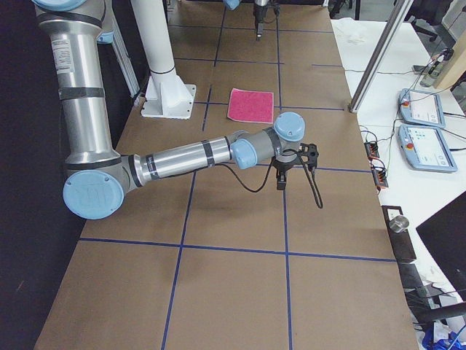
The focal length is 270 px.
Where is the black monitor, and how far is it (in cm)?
(443, 234), 88.5 cm
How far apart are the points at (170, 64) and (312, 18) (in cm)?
136.3
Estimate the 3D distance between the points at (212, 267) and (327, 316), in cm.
41.3
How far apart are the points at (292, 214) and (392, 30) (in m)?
0.837
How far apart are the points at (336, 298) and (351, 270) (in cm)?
11.7
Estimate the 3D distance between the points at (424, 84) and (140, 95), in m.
1.750
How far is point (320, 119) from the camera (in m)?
1.410
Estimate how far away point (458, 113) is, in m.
1.586
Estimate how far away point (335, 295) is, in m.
0.923
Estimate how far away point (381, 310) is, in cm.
89.2
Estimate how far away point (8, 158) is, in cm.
76.4
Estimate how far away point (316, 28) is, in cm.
194.6
